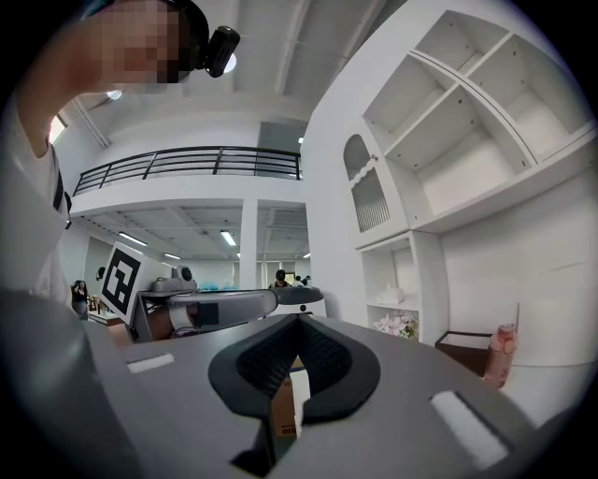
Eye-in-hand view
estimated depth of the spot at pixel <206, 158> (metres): 2.27
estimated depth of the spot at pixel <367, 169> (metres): 0.56
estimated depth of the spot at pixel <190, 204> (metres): 1.92
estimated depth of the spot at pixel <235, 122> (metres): 2.85
